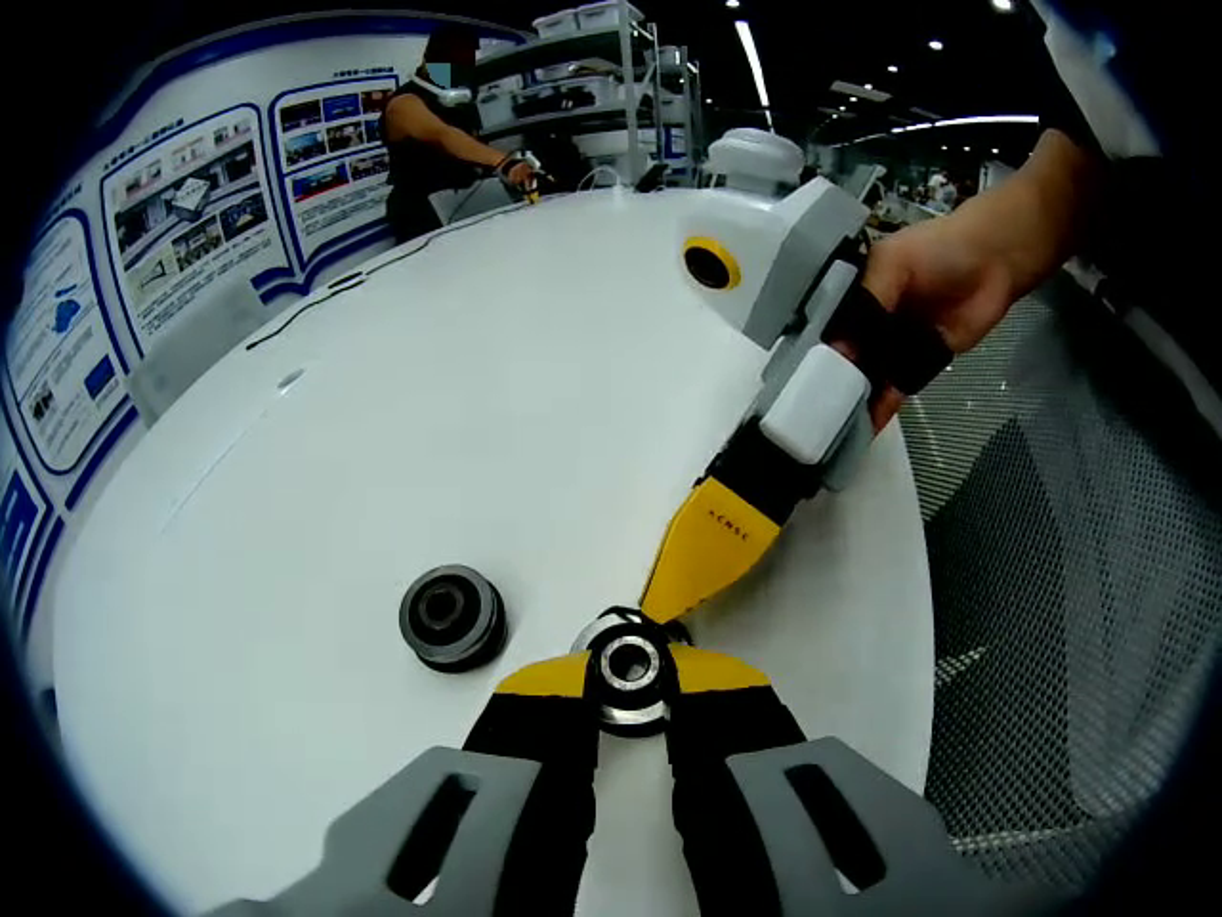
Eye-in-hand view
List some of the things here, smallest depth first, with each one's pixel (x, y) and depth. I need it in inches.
1. black round metal part: [632, 677]; 4.8 in
2. black round metal part: [451, 618]; 5.2 in

